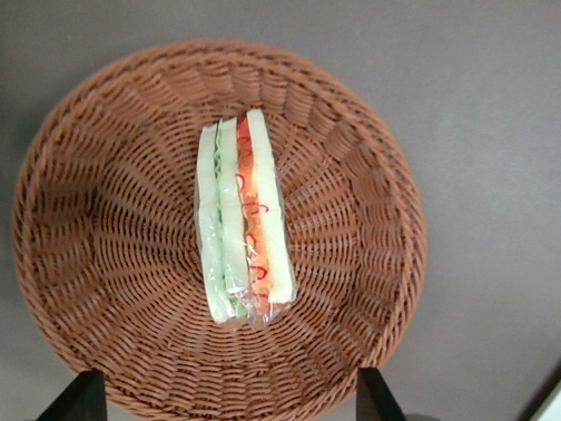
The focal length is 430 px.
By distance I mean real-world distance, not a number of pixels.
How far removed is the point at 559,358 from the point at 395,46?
306 mm

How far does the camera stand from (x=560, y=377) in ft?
1.24

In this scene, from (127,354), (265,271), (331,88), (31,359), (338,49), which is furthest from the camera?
(31,359)

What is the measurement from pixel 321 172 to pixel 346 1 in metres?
0.12

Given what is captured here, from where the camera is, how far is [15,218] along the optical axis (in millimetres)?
298

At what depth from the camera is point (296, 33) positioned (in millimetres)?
324

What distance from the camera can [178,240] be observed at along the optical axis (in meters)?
0.34

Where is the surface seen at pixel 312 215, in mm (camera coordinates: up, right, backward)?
(-4, 24, -331)

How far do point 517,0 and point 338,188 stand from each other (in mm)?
185

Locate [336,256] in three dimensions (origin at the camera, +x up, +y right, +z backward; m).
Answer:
(-0.037, 0.045, -0.341)

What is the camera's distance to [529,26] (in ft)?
1.05

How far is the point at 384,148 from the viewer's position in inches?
11.29

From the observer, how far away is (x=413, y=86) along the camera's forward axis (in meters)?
0.33

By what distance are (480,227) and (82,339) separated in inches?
12.99

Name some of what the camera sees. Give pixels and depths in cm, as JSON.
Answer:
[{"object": "basket", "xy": [72, 221], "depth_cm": 33.2}, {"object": "sandwich", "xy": [243, 221], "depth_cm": 25.3}]

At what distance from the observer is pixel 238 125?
0.989 ft

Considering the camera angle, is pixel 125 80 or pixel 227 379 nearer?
pixel 125 80

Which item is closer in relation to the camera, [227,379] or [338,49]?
[338,49]
